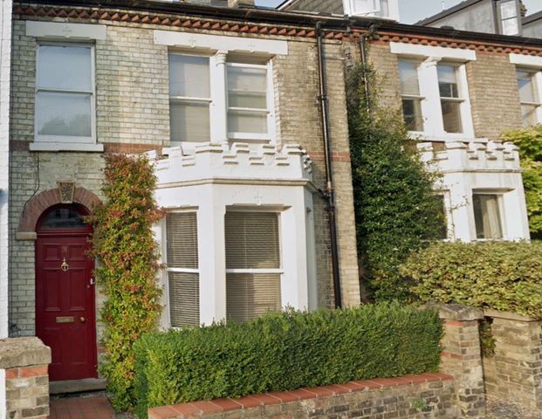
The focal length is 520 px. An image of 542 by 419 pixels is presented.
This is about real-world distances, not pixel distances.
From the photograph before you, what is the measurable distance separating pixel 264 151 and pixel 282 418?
4210mm

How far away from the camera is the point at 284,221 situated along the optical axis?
8.55 metres

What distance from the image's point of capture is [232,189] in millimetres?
8102

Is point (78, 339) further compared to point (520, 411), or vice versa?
point (78, 339)

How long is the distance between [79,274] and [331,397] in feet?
15.4

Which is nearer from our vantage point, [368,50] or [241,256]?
[241,256]

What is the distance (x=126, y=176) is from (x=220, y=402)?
14.1 ft

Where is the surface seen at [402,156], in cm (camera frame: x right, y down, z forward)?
(273, -109, 1067)

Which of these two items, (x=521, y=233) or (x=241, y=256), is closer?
(x=241, y=256)

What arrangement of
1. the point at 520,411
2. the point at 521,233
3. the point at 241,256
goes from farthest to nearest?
the point at 521,233 → the point at 241,256 → the point at 520,411

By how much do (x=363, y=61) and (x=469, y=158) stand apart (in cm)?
311

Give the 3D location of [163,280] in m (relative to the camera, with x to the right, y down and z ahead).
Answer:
(-1.73, 1.14, 8.28)

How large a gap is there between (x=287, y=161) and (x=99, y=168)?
3.16 meters

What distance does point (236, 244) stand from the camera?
8.25 meters

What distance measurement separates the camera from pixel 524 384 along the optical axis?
23.0 feet

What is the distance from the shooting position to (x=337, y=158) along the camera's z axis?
395 inches

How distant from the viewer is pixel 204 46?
31.7 ft

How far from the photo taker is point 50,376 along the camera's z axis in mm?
8094

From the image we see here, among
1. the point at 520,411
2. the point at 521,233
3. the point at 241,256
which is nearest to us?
the point at 520,411

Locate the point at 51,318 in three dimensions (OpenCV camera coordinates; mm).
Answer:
(-3519, 1745, 8273)

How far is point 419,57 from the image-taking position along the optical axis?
12070 millimetres

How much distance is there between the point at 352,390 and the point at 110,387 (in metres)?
3.82

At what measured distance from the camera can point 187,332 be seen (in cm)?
611
